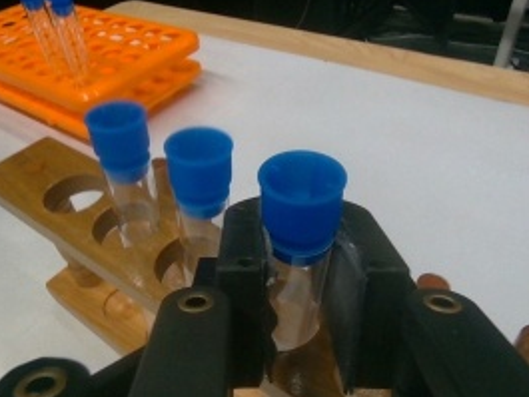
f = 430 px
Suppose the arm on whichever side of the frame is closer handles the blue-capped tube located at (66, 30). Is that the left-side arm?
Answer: Yes
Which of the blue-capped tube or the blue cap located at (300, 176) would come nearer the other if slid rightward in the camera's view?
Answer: The blue-capped tube
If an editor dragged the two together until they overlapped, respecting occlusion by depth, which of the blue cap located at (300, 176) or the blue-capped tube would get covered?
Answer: The blue-capped tube
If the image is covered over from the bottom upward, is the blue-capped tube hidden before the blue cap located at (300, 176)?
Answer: No
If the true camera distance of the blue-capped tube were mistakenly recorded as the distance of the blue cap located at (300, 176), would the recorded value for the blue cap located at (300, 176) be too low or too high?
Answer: Too high
